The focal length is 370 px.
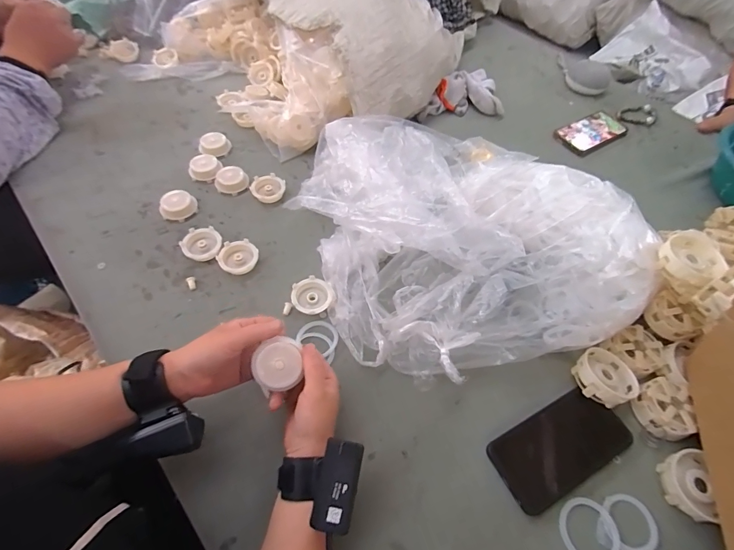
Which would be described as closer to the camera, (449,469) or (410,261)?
(449,469)

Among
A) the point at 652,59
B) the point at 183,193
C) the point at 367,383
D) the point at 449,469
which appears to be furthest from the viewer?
the point at 652,59

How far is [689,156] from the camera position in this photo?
29.72 inches

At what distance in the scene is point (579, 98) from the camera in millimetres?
858

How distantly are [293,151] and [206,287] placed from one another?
30.5 centimetres

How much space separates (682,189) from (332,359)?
0.74 meters

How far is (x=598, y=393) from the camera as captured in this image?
0.43 meters

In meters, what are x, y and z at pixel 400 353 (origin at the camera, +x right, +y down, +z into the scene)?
(0.043, 0.099, 0.464)

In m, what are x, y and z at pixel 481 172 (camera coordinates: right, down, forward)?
(0.174, -0.156, 0.555)

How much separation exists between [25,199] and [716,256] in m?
0.98

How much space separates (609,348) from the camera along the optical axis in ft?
1.57

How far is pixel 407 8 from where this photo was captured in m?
0.70

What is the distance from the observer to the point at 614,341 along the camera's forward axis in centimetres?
48.1

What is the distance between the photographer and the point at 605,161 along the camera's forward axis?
0.73 meters

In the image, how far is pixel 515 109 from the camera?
0.82 meters

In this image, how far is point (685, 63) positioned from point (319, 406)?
104.66 inches

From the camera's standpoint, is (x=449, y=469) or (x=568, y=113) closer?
(x=449, y=469)

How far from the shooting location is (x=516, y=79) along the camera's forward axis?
35.03 inches

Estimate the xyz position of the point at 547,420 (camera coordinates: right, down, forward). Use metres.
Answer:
(0.210, 0.170, 0.428)

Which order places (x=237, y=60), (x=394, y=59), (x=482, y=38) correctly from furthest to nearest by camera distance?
(x=482, y=38), (x=237, y=60), (x=394, y=59)

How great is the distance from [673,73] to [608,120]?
5.647 ft

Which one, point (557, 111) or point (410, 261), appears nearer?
point (410, 261)

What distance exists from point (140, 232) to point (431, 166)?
0.44 meters
